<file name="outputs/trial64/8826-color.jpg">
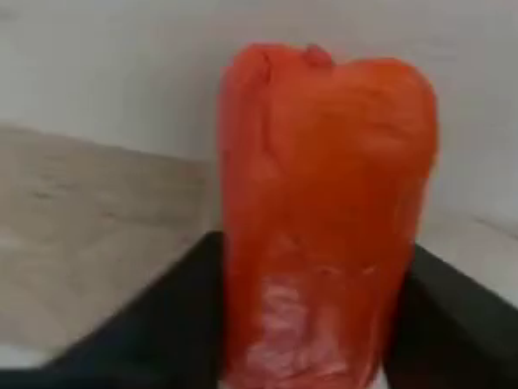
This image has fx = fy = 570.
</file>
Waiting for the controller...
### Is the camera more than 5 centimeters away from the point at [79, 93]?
yep

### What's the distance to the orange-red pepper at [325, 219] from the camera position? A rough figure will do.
8 centimeters

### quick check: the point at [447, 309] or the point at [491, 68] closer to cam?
the point at [447, 309]

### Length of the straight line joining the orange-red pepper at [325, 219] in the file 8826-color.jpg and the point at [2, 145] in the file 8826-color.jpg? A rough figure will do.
6 centimeters

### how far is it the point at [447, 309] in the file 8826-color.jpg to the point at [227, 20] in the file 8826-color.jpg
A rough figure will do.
6 centimeters

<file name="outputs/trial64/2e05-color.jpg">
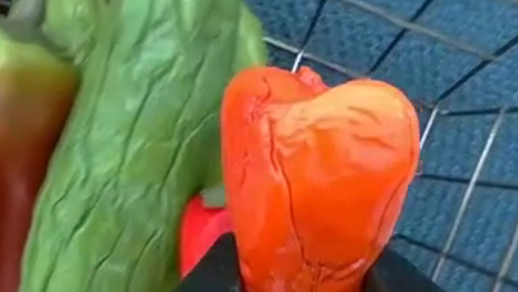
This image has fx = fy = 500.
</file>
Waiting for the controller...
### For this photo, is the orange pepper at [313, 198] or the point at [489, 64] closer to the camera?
the orange pepper at [313, 198]

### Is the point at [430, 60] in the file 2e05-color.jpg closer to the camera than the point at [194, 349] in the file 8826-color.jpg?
nope

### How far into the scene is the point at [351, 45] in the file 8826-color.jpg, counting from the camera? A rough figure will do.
9 centimeters

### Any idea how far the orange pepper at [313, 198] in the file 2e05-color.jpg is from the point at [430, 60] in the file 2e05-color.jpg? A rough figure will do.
14 centimeters

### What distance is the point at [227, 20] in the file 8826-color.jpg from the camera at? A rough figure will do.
9 centimeters

